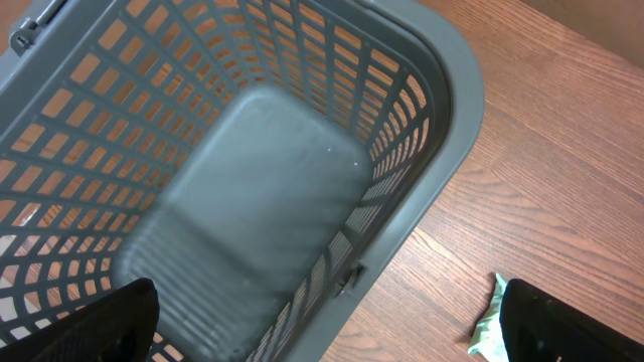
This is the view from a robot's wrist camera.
Question: Need the left-right offset of the grey basket located at 283,110 wrt the fingertips. Use centimetres. Positive means right.
Answer: -5.9

Question: How far ahead, along the approach direction, is the grey basket located at 283,110 from the gripper fingers? Use centimetres.
Answer: 40.1

